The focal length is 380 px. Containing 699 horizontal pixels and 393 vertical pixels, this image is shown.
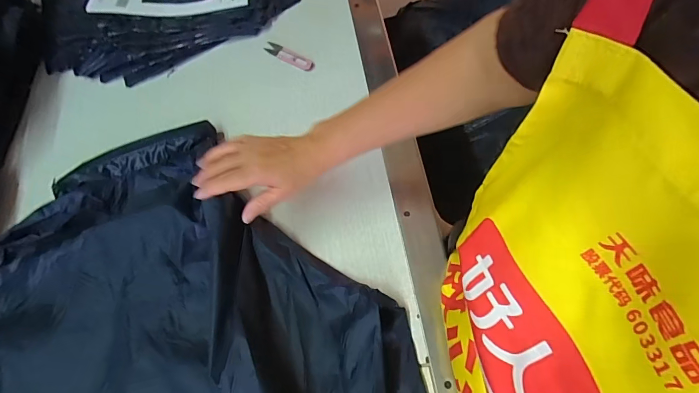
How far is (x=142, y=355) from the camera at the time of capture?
1.465ft

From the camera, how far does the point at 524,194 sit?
214 millimetres

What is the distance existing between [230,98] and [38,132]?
334 mm

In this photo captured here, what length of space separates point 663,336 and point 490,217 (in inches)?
3.96

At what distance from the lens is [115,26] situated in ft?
2.17

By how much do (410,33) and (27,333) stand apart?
3.380 feet

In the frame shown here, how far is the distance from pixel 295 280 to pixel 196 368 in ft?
0.48

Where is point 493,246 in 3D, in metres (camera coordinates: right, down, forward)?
(0.089, 0.031, 0.232)

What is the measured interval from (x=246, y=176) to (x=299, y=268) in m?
0.13

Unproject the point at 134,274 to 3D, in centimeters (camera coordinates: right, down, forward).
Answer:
(-28.0, 10.2, 49.2)

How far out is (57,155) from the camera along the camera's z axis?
61.8 cm

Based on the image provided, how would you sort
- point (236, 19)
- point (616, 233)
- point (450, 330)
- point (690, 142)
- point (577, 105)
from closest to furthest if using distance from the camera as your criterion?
point (690, 142), point (616, 233), point (577, 105), point (450, 330), point (236, 19)

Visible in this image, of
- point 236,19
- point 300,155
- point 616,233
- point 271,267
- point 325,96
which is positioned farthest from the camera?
point 236,19

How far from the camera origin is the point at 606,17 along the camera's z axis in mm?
177

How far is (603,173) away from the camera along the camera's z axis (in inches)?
7.08

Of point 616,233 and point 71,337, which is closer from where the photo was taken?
point 616,233

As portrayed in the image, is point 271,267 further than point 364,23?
No

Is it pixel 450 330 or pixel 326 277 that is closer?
pixel 450 330

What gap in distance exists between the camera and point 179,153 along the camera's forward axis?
52.9 cm

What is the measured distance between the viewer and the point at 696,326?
0.14 m

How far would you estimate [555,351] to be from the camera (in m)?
0.20

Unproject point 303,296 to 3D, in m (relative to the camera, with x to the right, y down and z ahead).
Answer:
(-0.054, 0.117, 0.441)

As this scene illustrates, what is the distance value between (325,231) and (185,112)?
1.064ft
